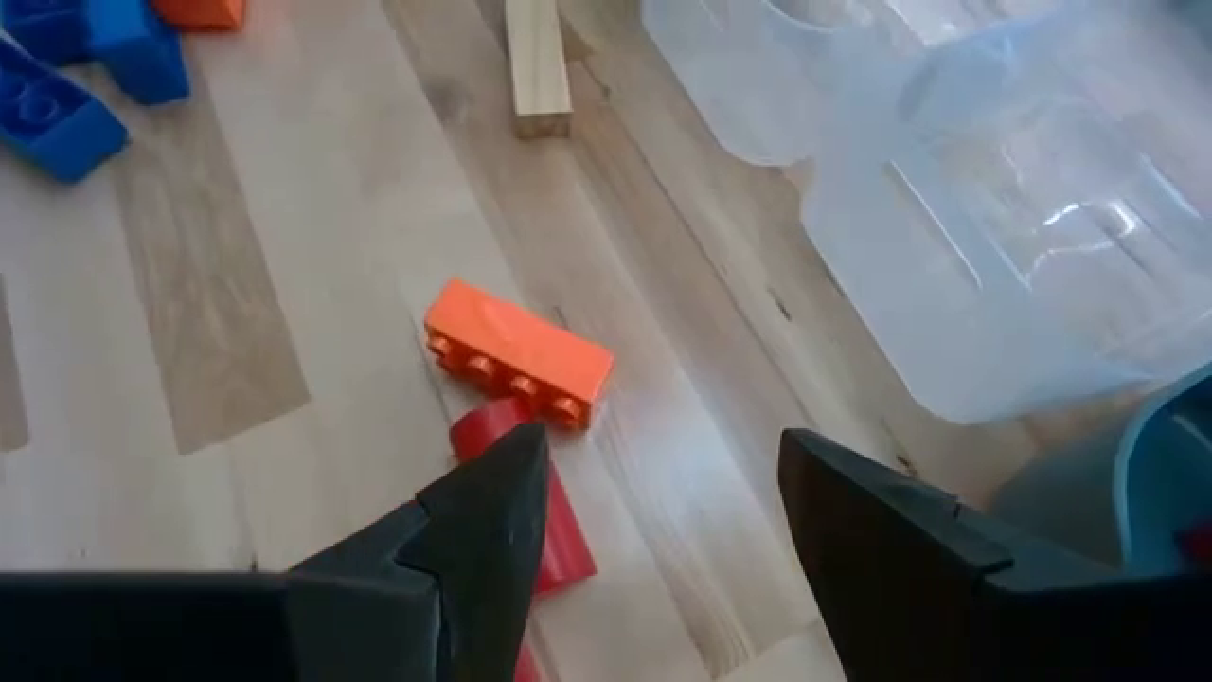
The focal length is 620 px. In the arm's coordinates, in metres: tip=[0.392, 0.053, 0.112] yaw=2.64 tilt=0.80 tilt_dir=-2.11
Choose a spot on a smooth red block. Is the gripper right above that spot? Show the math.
Smooth red block: at (565, 565)
Going straight down, the gripper lands at: (632, 539)
Error right in the image ≈ -0.022 m
Error up in the image ≈ -0.011 m
Image right, in the arm's axes = (cos(yaw), sin(yaw)) = (cos(2.64), sin(2.64)) = (-0.877, 0.481)
Image up, in the arm's axes = (-sin(yaw), cos(yaw)) = (-0.481, -0.877)
Move = error right * image right + error up * image up = -0.022 * (-0.877, 0.481) + (-0.011) * (-0.481, -0.877) = (0.025, -0.001) m
Target = tip + move = (0.392, 0.053) + (0.025, -0.001) = (0.417, 0.052) m
Distance to move = sqrt(0.025^2 + (-0.001)^2) = 0.025 m
Lined up (within 0.02 m)? 0.025 >= 0.02, so no
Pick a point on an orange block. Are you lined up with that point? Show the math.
Orange block: at (502, 349)
Going straight down, the gripper lands at: (632, 539)
Error right in the image ≈ -0.044 m
Error up in the image ≈ 0.056 m
Image right, in the arm's axes = (cos(yaw), sin(yaw)) = (cos(2.64), sin(2.64)) = (-0.877, 0.481)
Image up, in the arm's axes = (-sin(yaw), cos(yaw)) = (-0.481, -0.877)
Move = error right * image right + error up * image up = -0.044 * (-0.877, 0.481) + 0.056 * (-0.481, -0.877) = (0.012, -0.070) m
Target = tip + move = (0.392, 0.053) + (0.012, -0.070) = (0.404, -0.017) m
Distance to move = sqrt(0.012^2 + (-0.070)^2) = 0.071 m
Lined up (within 0.02 m)? 0.071 >= 0.02, so no
